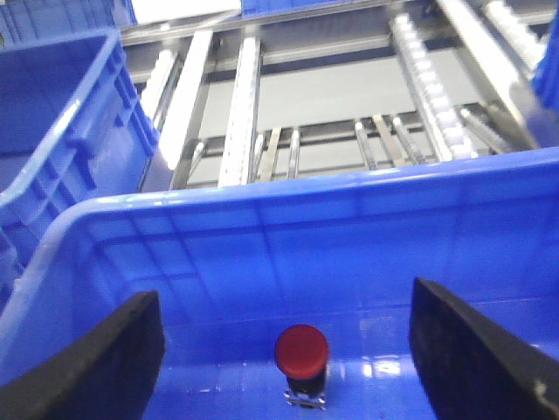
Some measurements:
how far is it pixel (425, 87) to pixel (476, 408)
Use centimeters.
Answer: 64.3 cm
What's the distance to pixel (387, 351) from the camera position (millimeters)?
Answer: 368 mm
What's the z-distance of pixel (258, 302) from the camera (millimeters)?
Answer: 385 mm
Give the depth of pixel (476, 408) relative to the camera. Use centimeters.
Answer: 8.2 cm
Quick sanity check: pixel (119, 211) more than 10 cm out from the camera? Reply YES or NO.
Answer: YES
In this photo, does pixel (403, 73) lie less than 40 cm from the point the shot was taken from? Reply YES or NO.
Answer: NO
